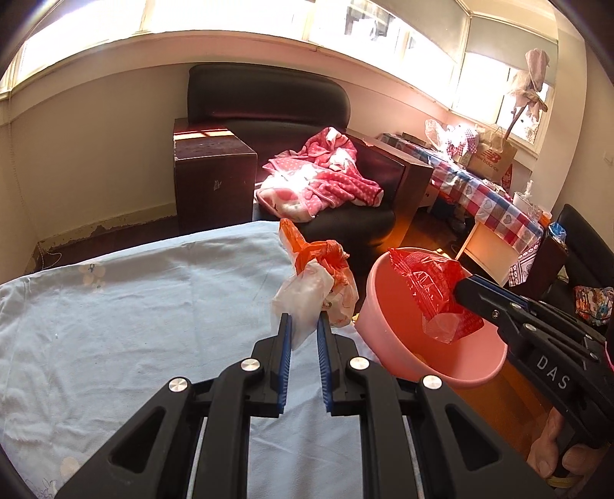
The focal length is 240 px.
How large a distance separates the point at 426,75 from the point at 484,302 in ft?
7.104

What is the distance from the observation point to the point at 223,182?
1.546ft

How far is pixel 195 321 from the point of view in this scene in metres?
0.228

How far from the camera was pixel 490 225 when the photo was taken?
1.043 meters

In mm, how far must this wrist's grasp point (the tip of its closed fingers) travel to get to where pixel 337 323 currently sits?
19

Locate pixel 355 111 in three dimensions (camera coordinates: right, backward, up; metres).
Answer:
(0.323, -1.281, 0.963)

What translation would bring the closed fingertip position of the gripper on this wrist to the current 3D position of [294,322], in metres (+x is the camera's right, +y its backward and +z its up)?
(-0.005, 0.012, 0.003)

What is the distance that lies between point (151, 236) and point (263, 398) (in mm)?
1238

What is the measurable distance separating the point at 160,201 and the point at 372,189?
1063mm

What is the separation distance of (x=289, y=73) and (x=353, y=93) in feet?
1.680

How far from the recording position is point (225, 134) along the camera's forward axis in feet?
1.953

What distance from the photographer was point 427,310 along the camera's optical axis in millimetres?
134

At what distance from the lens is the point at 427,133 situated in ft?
4.505

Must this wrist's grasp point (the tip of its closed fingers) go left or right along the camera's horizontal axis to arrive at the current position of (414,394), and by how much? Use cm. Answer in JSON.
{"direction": "right", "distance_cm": 3.8}

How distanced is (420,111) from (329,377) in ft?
6.921

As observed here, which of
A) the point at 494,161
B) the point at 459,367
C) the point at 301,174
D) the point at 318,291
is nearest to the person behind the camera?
the point at 318,291

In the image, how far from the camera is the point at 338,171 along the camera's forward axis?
33.42 inches

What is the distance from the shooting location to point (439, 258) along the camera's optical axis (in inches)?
5.92

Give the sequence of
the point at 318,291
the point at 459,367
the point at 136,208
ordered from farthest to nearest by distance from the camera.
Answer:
the point at 136,208, the point at 459,367, the point at 318,291

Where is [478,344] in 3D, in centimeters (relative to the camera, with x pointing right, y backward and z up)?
(26.5, -27.2, -12.9)

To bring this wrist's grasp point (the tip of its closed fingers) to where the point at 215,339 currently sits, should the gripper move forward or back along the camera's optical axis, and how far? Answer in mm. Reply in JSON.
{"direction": "forward", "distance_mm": 87}

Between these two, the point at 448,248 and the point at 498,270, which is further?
the point at 448,248

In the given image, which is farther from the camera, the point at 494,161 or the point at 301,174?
the point at 494,161

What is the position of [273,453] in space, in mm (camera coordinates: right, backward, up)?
(-26, -145, -157)

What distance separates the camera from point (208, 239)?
303mm

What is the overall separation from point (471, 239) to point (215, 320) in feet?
5.035

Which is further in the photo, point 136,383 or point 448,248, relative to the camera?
point 448,248
